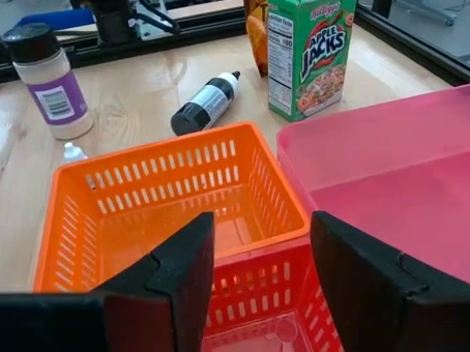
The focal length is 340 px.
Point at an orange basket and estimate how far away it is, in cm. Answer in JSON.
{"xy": [129, 195], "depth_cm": 26.9}
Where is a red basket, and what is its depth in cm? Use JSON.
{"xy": [267, 315], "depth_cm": 20.3}
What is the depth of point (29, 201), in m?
0.30
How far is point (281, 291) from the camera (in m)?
0.19
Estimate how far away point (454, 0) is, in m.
2.62
